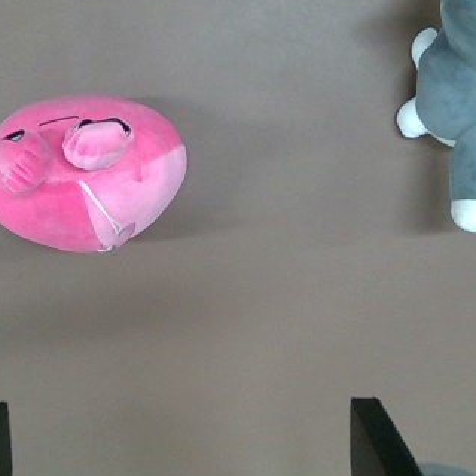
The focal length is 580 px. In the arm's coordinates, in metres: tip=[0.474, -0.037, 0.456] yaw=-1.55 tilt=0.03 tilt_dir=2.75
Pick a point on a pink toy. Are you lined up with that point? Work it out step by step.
Pink toy: pixel (78, 171)
Going straight down, the gripper lands at: (210, 193)
Offset right in the image: about -0.102 m
Offset up in the image: about 0.040 m
Image right, in the arm's axes = (cos(yaw), sin(yaw)) = (cos(-1.55), sin(-1.55)) = (0.021, -1.000)
Image up, in the arm's axes = (-sin(yaw), cos(yaw)) = (1.000, 0.021)
Move = offset right * image right + offset up * image up = -0.102 * (0.021, -1.000) + 0.040 * (1.000, 0.021) = (0.038, 0.103) m
New position = tip + move = (0.474, -0.037) + (0.038, 0.103) = (0.512, 0.066) m
Distance to move = sqrt(0.038^2 + 0.103^2) = 0.110 m
Lined up (within 0.02 m)? 0.110 >= 0.02, so no
